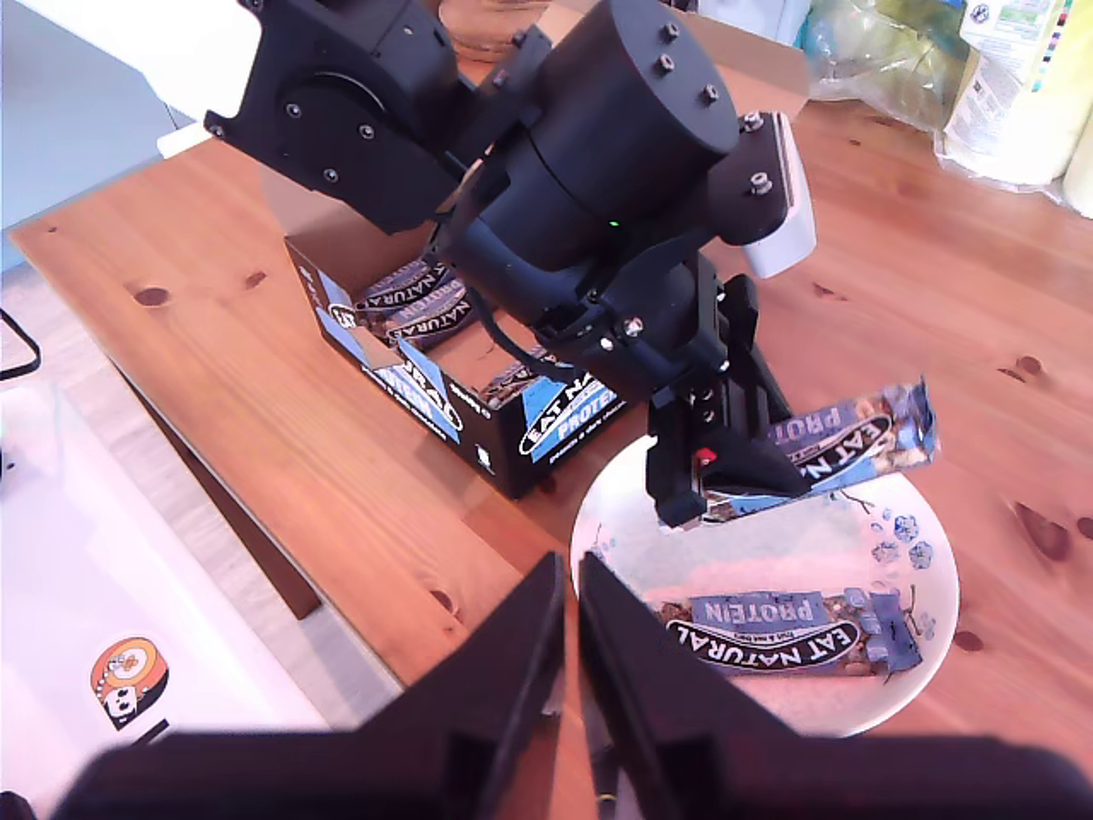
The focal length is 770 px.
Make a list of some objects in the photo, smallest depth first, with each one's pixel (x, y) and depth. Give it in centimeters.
1. white plate: [878, 535], 42.8 cm
2. black cardboard box: [514, 445], 43.2 cm
3. clear plastic bag: [905, 60], 69.3 cm

